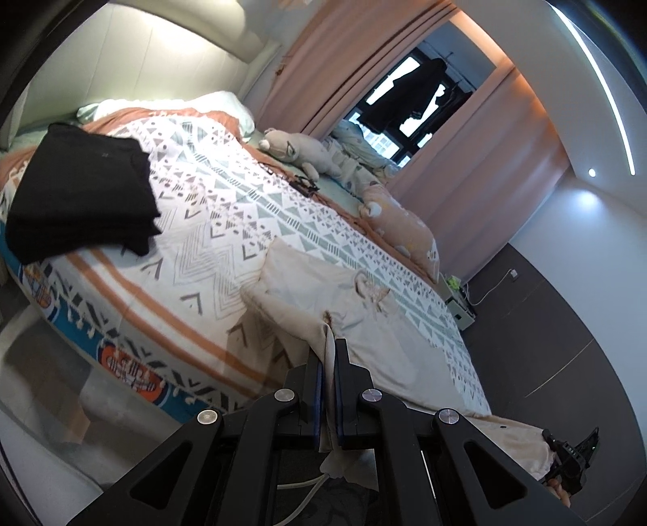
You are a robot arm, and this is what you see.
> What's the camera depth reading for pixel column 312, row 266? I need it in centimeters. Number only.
62.1
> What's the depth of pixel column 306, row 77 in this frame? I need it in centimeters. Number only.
138.8
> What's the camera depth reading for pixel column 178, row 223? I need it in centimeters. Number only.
42.0
